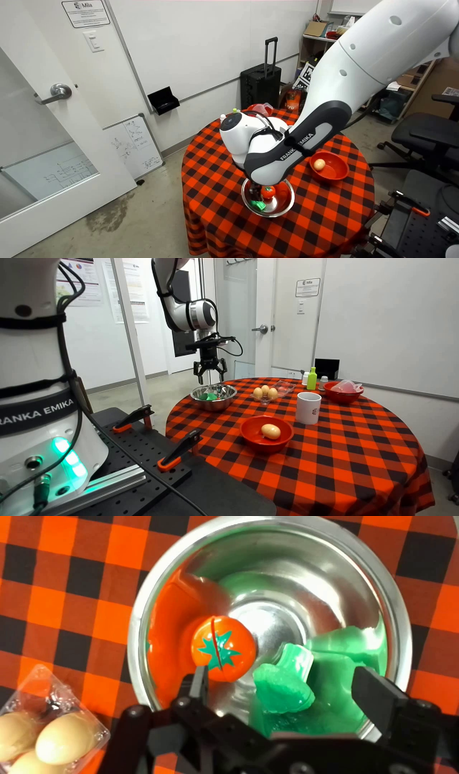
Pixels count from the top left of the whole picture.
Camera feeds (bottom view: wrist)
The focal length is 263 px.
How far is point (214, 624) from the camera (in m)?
0.23
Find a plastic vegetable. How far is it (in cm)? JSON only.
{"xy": [282, 688], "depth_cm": 20.6}
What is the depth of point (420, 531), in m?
0.23
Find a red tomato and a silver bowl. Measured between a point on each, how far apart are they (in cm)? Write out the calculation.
Red tomato: pixel (223, 648), depth ≈ 22.7 cm
Silver bowl: pixel (402, 623), depth ≈ 17.2 cm
Difference in the image plane ≈ 11.9 cm
Depth difference = 22.7 - 17.2 = 5.5 cm
Total distance = √(difference in the image plane² + depth difference²) = √(11.9² + 5.5²) = 13.1 cm
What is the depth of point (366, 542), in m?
0.24
